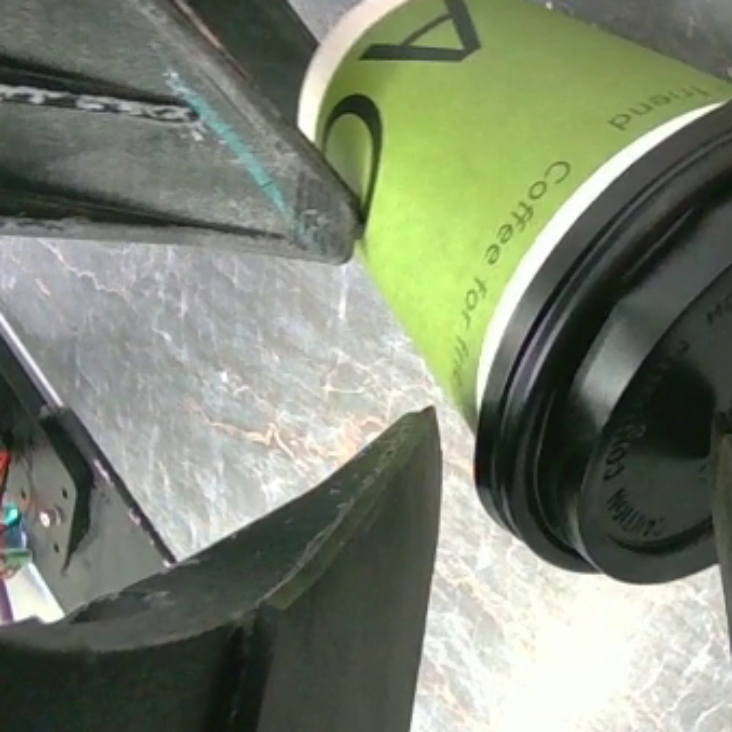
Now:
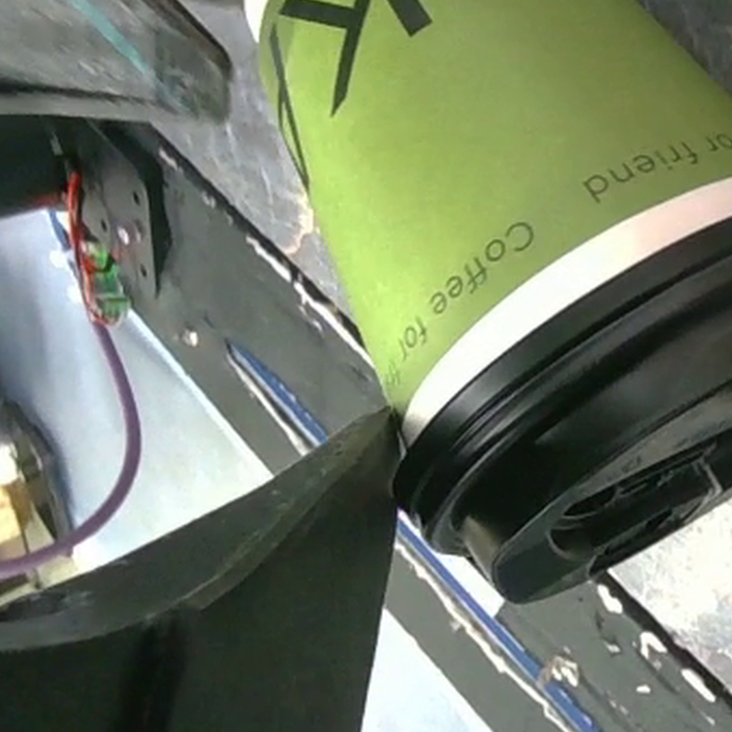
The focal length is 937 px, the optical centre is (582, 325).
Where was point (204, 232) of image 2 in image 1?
[122, 537]
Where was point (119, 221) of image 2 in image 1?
[42, 503]
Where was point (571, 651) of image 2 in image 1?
out of view
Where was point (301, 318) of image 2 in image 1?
hidden
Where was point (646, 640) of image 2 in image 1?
out of view
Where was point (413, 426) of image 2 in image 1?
moved
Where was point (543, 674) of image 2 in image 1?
out of view
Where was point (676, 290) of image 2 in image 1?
moved
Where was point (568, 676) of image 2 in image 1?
out of view
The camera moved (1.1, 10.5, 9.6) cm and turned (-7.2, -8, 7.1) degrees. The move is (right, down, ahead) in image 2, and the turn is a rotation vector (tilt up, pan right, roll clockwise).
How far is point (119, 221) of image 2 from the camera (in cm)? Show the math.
Same point in image 1: (42, 503)
Lens distortion: small
Without the rotation = (42, 503) rotated by (7.2, 8, -7.1) degrees = (229, 428)
Shift in y = 428 - 221 = 207 px
Pixels from centre = 428 - 325 = 103 px
Depth = (focal length * move down - pixels from centre * move ahead) / shift = (937 * 10.5 - 103 * 9.6) / 207 = (9838.5 - 988.8) / 207 = 8849.7 / 207 = 42.8 cm
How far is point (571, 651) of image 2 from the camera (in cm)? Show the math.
Same point in image 1: out of view, so can't triangulate
Estimated depth: about 29.4 cm
